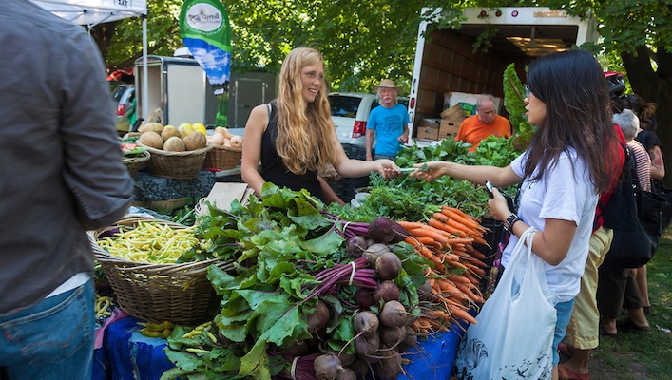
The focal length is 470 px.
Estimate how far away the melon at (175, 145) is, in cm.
466.0
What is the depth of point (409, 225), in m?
2.45
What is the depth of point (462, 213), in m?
2.76
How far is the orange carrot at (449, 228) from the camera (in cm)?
257.2
